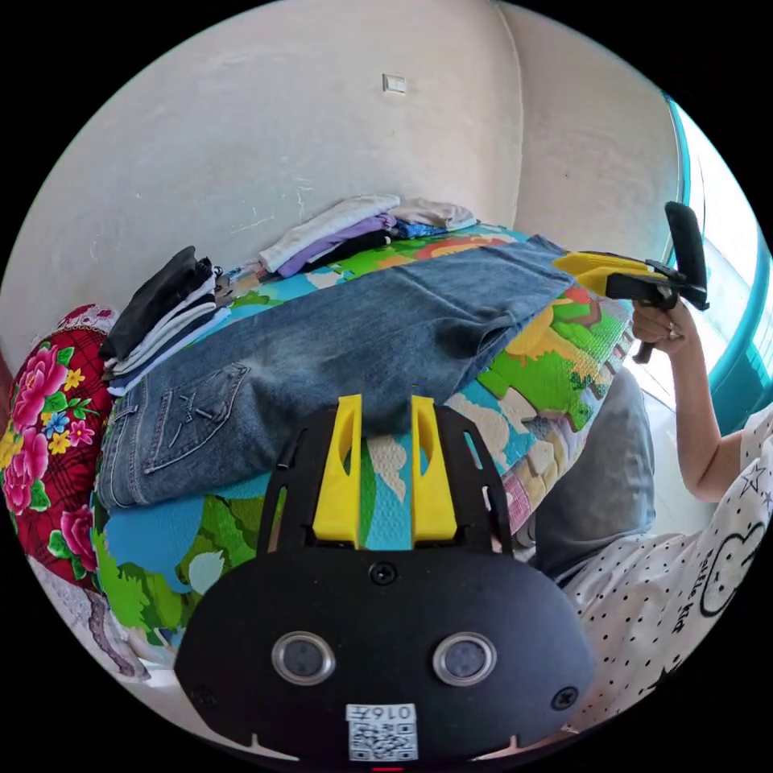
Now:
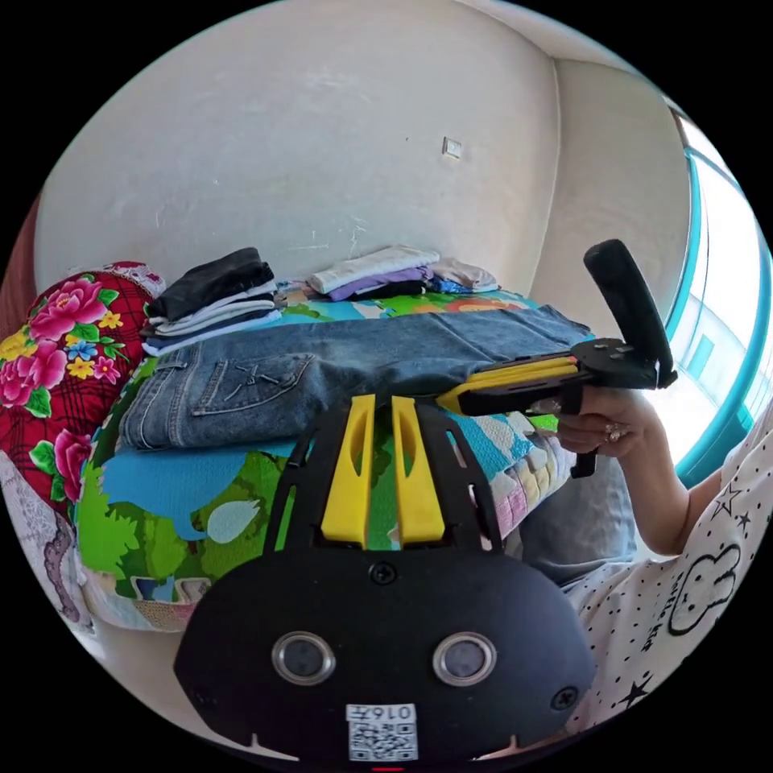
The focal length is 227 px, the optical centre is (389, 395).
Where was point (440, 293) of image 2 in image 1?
[408, 239]
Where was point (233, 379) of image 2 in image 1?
[176, 416]
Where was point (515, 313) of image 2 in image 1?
[500, 249]
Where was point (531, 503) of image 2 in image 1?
[536, 501]
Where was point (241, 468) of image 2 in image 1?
[202, 516]
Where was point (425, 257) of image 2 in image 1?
[382, 202]
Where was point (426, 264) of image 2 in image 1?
[385, 210]
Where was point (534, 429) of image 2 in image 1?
[536, 413]
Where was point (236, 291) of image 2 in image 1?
[174, 303]
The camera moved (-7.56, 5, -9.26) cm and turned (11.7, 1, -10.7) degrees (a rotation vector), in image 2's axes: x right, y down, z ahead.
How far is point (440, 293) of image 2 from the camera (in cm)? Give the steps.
Match in image 1: (408, 239)
Lens distortion: too large to triangulate
Depth by eye ≈ 93.5 cm
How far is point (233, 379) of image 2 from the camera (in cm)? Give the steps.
Match in image 1: (176, 416)
Lens distortion: too large to triangulate
Depth by eye ≈ 34.2 cm
